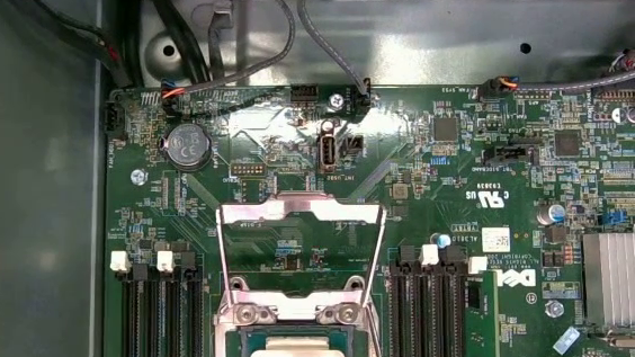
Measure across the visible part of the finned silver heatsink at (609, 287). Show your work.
True size ≈ 4.2 cm
Edges: (609, 234), (609, 327)
Size in pixels = 327 - 234 = 93 px
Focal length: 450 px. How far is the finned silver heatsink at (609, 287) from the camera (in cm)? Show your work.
Distance from the camera = focal length · true size / size in pixels = 450 · 4.2 / 93 = 20.3 cm
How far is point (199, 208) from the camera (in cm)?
21.4
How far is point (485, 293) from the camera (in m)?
0.184
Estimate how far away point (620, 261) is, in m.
0.198
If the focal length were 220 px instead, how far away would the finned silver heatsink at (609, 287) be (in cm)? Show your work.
Distance from the camera = focal length · true size / size in pixels = 220 · 4.2 / 93 = 9.9 cm
